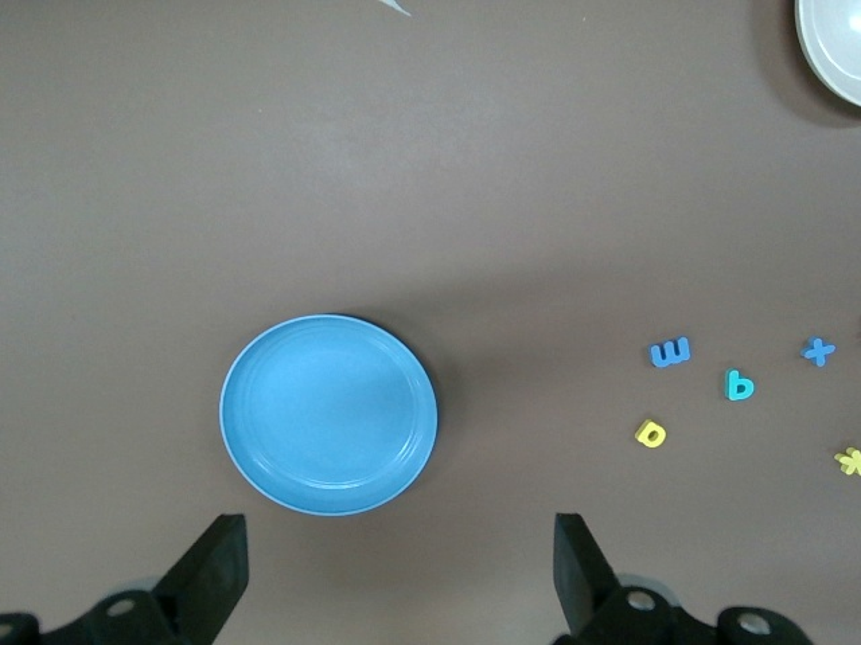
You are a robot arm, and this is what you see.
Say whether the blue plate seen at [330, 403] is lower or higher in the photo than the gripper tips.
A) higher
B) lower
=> A
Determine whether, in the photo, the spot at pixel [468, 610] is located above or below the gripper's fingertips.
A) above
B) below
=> B
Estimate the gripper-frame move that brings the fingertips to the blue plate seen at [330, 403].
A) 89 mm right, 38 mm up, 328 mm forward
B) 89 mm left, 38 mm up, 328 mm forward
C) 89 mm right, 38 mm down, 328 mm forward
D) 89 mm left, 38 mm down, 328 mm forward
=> D
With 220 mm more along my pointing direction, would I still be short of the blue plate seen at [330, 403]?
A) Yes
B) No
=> A
